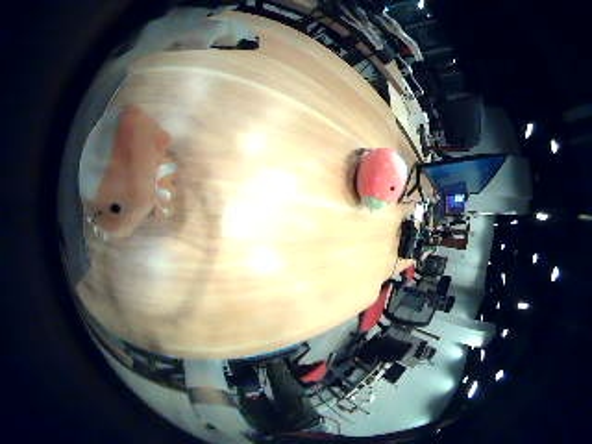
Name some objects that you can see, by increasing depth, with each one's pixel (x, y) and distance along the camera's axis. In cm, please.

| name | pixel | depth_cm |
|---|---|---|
| orange plush toy | [382, 174] | 22.6 |
| red chair | [369, 319] | 93.5 |
| red chair | [409, 272] | 155.6 |

